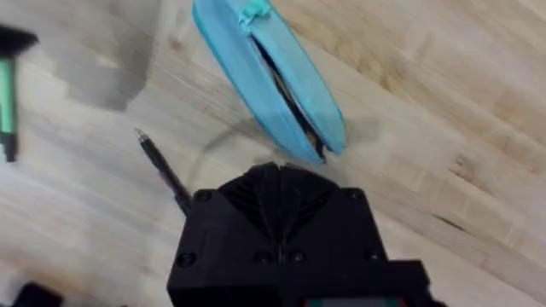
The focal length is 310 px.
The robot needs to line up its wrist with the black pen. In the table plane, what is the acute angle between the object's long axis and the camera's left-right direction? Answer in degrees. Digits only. 61
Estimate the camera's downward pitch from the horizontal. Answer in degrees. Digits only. 83
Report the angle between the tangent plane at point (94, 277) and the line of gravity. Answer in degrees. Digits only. 90
